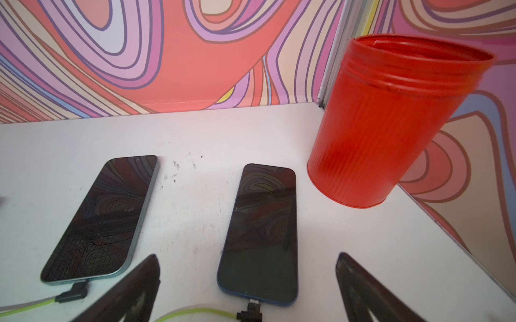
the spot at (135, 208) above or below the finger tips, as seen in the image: Above.
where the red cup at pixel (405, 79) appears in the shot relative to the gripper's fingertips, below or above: Above.
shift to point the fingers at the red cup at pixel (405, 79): 11.7 centimetres to the right, 7.8 centimetres up.
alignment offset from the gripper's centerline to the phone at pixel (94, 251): 14.7 centimetres to the left, 6.0 centimetres down.
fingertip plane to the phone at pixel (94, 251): 5.3 centimetres.
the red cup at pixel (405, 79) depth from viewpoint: 13.6 centimetres.
